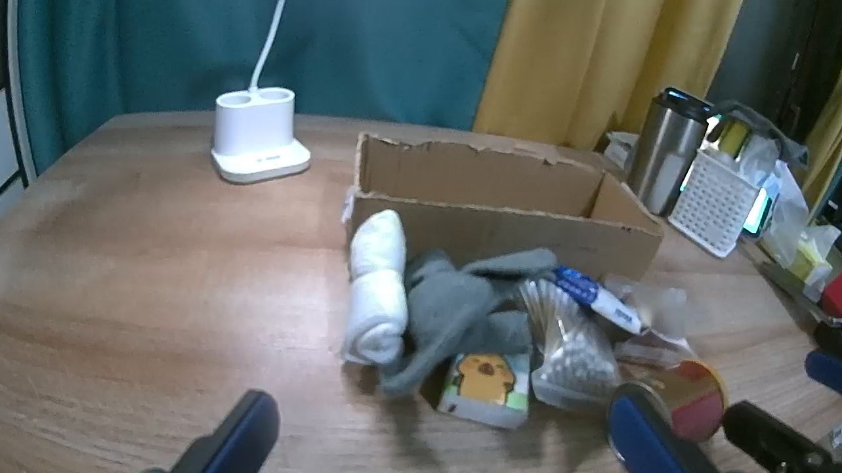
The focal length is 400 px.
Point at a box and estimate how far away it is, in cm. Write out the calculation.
Position in the image: (485, 387)
Edge pixels: (482, 422), (484, 354)
Size in pixels = √((484 − 482)² + (422 − 354)²) = 68 px
Physical size ≈ 3.8 cm
Depth = focal length × physical size / size in pixels = 400 × 3.8 / 68 = 22.4 cm
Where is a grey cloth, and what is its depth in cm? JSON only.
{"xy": [452, 304], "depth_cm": 21.2}
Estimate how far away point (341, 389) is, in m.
0.22
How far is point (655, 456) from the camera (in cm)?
8.2
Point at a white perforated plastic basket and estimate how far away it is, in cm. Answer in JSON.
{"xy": [711, 209], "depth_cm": 43.0}
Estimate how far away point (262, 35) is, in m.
0.44
